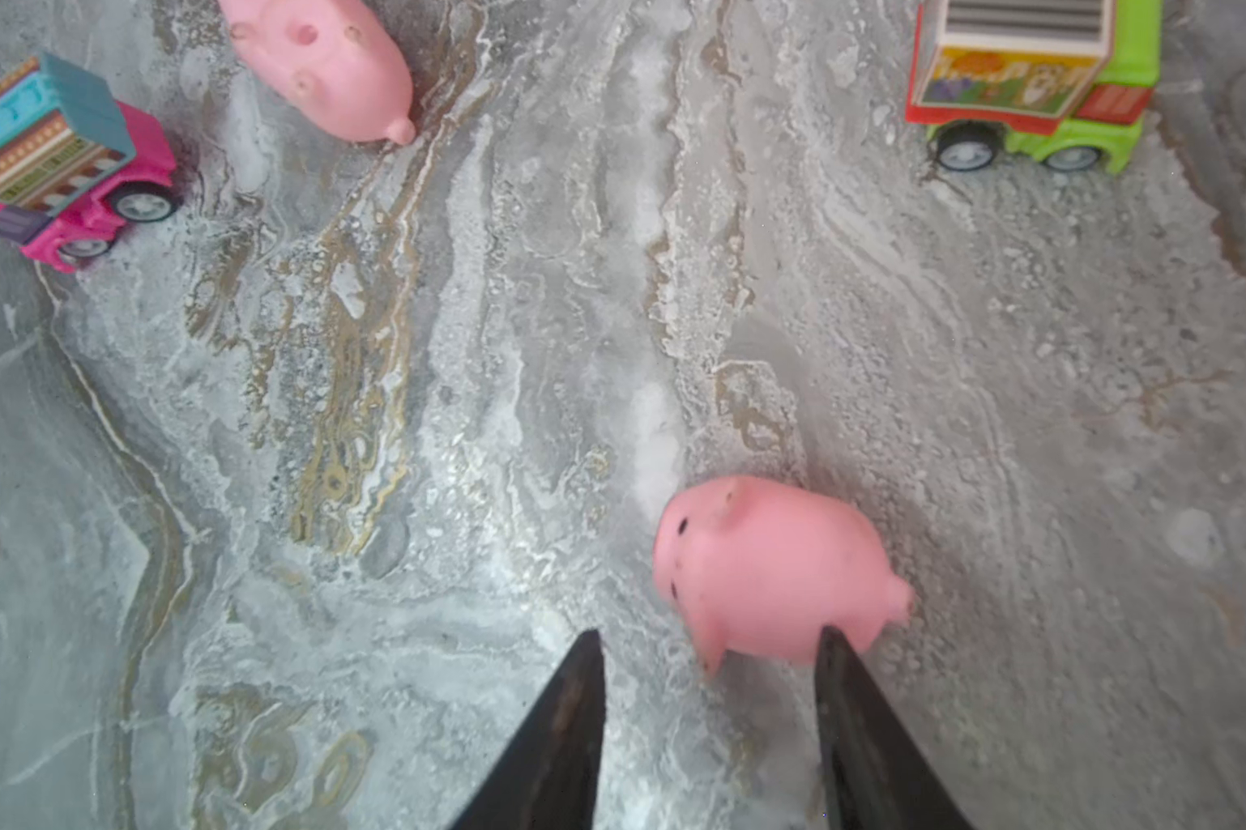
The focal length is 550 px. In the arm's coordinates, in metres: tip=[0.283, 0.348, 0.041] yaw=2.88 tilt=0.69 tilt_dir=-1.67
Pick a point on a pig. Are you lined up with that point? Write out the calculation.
Pig: pixel (764, 563)
Going straight down, the gripper lands at: (706, 658)
Gap right in the picture ≈ 0.011 m
Gap up in the picture ≈ 0.016 m
Picture right, in the arm's axes = (cos(yaw), sin(yaw)) = (cos(2.88), sin(2.88)) = (-0.966, 0.259)
Picture up, in the arm's axes = (-sin(yaw), cos(yaw)) = (-0.259, -0.966)
Move = gap right * picture right + gap up * picture up = 0.011 * (-0.966, 0.259) + 0.016 * (-0.259, -0.966) = (-0.015, -0.013) m
Goal = tip + move = (0.283, 0.348) + (-0.015, -0.013) = (0.268, 0.335) m
Distance to move = sqrt((-0.015)^2 + (-0.013)^2) = 0.01985 m
Lined up (within 0.02 m)? 0.01985 < 0.02, so yes
